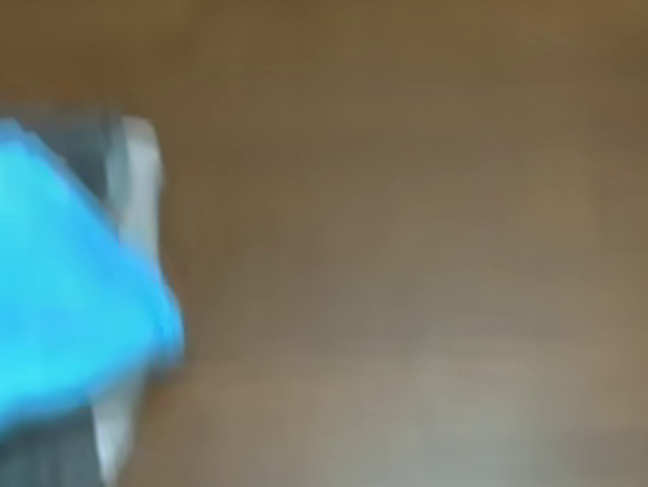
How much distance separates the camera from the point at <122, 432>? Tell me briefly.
The point at <122, 432> is at a depth of 20.5 in.
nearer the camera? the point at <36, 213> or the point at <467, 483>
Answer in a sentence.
Comparing the point at <36, 213> with the point at <467, 483>, the nearer to the camera is the point at <36, 213>.
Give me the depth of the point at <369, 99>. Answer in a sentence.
Looking through the camera, the point at <369, 99> is about 27.3 in away.
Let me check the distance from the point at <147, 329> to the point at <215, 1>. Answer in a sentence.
The point at <215, 1> lies at a distance from the point at <147, 329> of about 14.9 in.
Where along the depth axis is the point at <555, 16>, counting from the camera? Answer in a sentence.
The point at <555, 16> has a depth from the camera of 29.4 in.
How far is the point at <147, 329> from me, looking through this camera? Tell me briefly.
The camera depth at the point at <147, 329> is 18.8 in.
